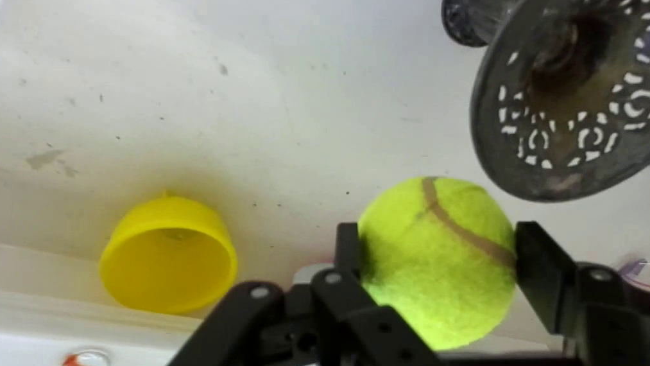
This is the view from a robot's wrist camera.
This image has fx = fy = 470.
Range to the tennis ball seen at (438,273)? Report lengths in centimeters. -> 14.2 centimeters
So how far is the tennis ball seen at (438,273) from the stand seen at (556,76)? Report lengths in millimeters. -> 91 millimeters
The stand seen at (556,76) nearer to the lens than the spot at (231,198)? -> Yes
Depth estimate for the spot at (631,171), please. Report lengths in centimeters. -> 17.0 centimeters
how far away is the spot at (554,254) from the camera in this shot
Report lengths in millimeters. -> 136 millimeters
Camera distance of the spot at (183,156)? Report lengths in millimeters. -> 226 millimeters
